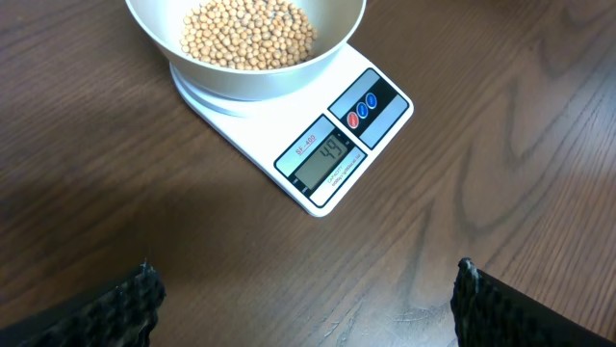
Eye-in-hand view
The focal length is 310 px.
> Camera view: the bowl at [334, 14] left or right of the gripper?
right
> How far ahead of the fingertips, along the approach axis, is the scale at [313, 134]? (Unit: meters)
approx. 0.190 meters
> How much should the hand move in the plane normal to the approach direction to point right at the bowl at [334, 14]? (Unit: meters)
0.020 meters right / 0.076 meters up
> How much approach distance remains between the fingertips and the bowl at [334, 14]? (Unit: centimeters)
approx. 21.7 centimeters
